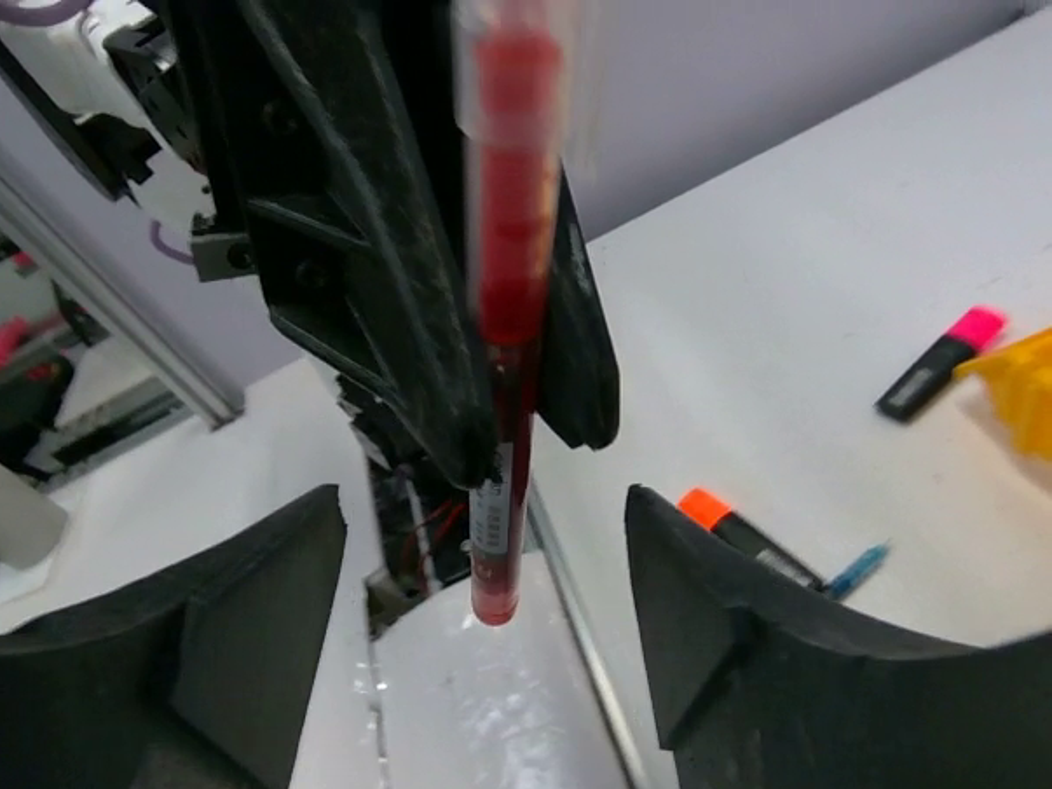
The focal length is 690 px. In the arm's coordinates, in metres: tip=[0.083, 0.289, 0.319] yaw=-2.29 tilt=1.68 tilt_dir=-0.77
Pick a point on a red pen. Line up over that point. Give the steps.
Red pen: at (512, 42)
Spot straight below the gripper: (482, 502)
Gap right in the image ≈ 0.045 m
Gap up in the image ≈ -0.028 m (measured parallel to the ground, though from here the point appears above the landing spot)
Image right, in the arm's axes = (cos(yaw), sin(yaw)) = (cos(-2.29), sin(-2.29)) = (-0.659, -0.752)
Image up, in the arm's axes = (-sin(yaw), cos(yaw)) = (0.752, -0.659)
Move = gap right × image right + gap up × image up = 0.045 × (-0.659, -0.752) + (-0.028) × (0.752, -0.659) = (-0.051, -0.015) m
New position = tip + move = (0.083, 0.289) + (-0.051, -0.015) = (0.032, 0.274) m
Distance to move = √((-0.051)² + (-0.015)²) = 0.053 m
Lined up already (within 0.02 m)? 0.053 ≥ 0.02, so no
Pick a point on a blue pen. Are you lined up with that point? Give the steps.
Blue pen: at (867, 562)
Spot straight below the gripper: (482, 502)
Gap right in the image ≈ 0.110 m
Gap up in the image ≈ 0.139 m (measured parallel to the ground, though from here the point appears below the landing spot)
Image right, in the arm's axes = (cos(yaw), sin(yaw)) = (cos(-2.29), sin(-2.29)) = (-0.659, -0.752)
Image up, in the arm's axes = (-sin(yaw), cos(yaw)) = (0.752, -0.659)
Move = gap right × image right + gap up × image up = 0.110 × (-0.659, -0.752) + 0.139 × (0.752, -0.659) = (0.032, -0.174) m
New position = tip + move = (0.083, 0.289) + (0.032, -0.174) = (0.115, 0.115) m
Distance to move = √(0.032² + (-0.174)²) = 0.177 m
Lined up (within 0.02 m)? 0.177 ≥ 0.02, so no
